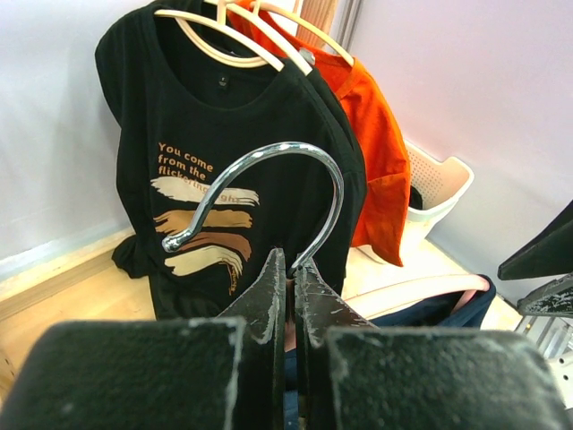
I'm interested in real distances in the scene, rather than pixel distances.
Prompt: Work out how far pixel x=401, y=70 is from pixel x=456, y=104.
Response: ~15.9 cm

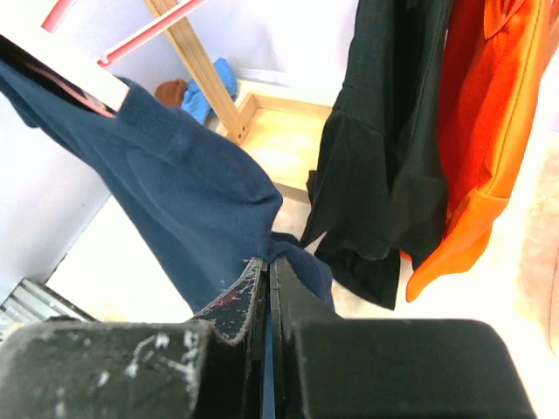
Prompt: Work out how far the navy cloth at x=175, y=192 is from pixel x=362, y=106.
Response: ~16.5 cm

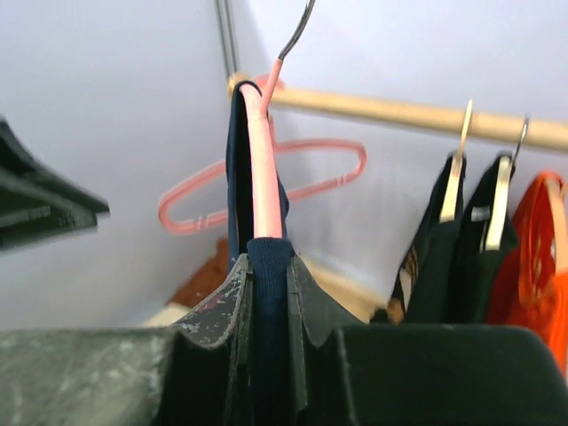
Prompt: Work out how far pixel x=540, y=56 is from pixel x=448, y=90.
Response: ~13.7 cm

